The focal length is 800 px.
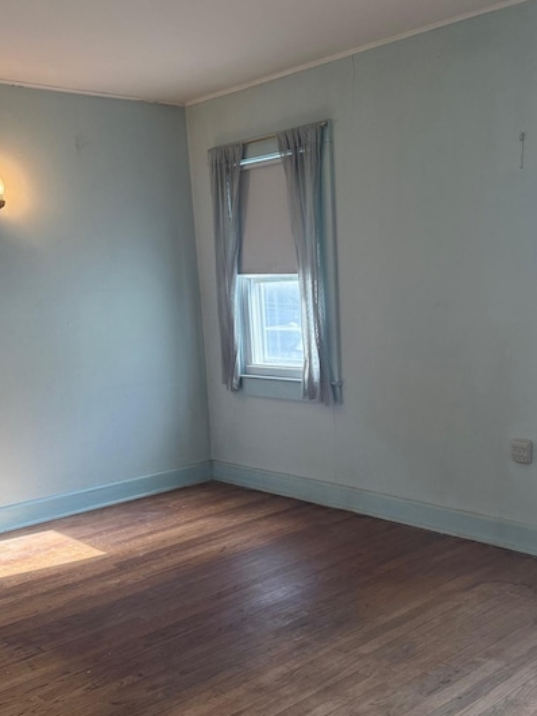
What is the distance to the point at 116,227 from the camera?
5.32 m

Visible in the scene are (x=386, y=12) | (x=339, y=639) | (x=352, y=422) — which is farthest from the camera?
(x=352, y=422)

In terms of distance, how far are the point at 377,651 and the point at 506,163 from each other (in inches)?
92.5

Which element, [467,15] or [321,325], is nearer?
[467,15]

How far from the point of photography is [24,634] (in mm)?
3333

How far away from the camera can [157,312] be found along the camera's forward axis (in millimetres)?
5530

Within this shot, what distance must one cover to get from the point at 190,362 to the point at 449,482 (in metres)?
2.22

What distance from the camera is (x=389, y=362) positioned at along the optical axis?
4.48 metres

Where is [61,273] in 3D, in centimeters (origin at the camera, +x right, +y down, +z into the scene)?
(-127, -51, 506)

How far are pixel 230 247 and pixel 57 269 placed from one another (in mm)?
1098

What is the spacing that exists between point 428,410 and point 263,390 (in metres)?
1.37

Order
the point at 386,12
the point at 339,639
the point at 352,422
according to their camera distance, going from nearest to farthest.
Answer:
the point at 339,639 < the point at 386,12 < the point at 352,422

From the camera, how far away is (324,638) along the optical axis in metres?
3.07

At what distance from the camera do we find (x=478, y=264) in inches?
157

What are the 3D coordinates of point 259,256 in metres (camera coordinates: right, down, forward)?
(-0.05, -0.64, 5.19)

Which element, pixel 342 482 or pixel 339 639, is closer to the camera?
pixel 339 639

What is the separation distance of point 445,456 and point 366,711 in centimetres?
194

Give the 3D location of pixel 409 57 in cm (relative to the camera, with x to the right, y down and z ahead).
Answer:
(73, -153, 423)

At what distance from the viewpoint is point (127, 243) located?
17.6 ft

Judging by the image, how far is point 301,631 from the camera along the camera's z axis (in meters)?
3.15

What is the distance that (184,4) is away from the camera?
143 inches

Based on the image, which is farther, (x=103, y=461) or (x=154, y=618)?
(x=103, y=461)

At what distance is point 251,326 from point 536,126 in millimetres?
2379
